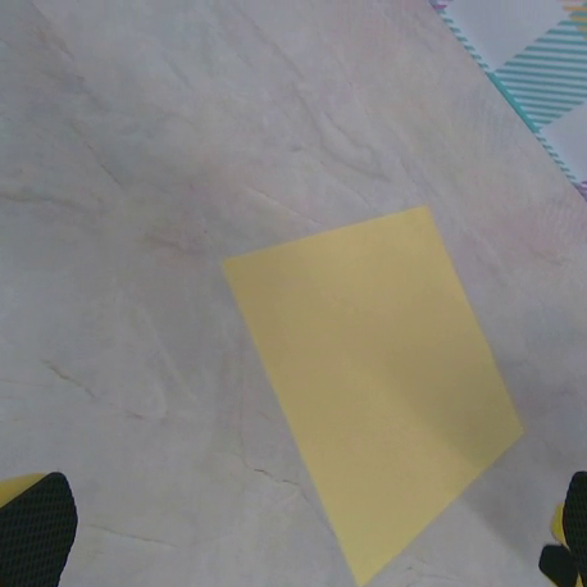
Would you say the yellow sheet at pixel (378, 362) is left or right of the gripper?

Right.

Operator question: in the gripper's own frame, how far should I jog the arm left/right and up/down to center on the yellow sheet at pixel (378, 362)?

Right by 4.2 centimeters; down by 10.2 centimeters.

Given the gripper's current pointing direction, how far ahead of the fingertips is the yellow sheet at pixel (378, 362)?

21.1 centimeters.

